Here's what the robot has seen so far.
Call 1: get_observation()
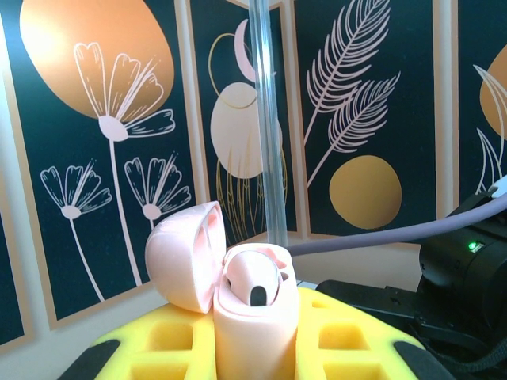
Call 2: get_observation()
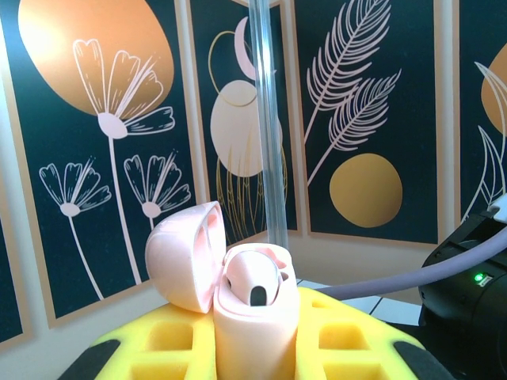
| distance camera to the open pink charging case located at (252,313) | 65 millimetres |
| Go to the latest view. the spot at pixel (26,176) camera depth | 454 millimetres |
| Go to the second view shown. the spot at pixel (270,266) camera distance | 75 millimetres |
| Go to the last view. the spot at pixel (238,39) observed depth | 806 millimetres |
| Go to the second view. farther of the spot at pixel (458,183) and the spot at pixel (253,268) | the spot at pixel (458,183) |
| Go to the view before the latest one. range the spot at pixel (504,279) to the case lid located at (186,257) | 180 millimetres |
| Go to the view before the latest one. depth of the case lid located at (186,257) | 67 millimetres |
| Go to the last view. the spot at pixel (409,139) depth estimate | 674 millimetres |
